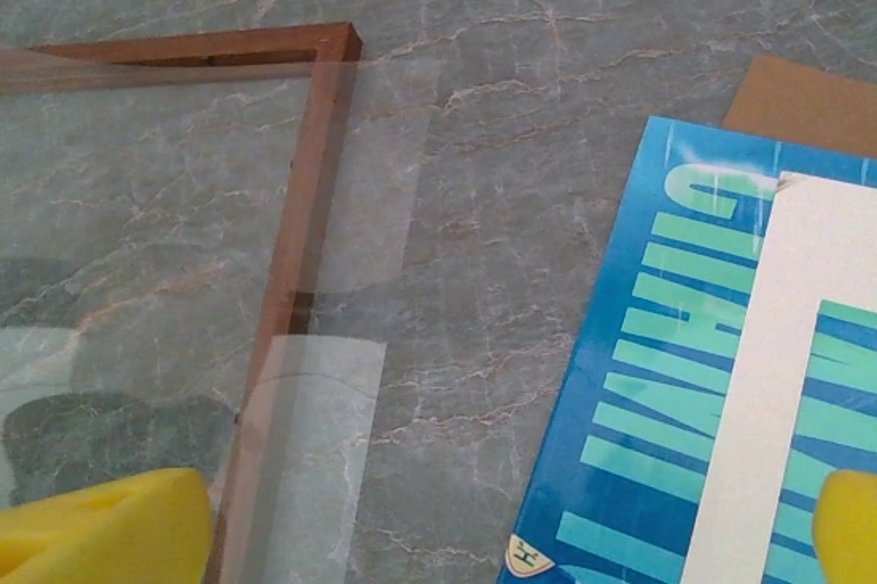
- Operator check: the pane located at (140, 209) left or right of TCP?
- That's left.
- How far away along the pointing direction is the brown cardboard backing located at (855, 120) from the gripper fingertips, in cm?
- Roughly 18.9 cm ahead of the tips.
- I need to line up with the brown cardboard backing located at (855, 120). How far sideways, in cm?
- 14.3 cm right or so.
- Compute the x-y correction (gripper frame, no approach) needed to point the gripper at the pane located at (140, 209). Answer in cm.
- You'd move 19.1 cm left and 4.0 cm down.
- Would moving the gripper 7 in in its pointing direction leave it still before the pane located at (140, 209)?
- Yep.
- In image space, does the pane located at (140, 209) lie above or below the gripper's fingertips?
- The pane located at (140, 209) appears above the gripper's fingertips in the shot.
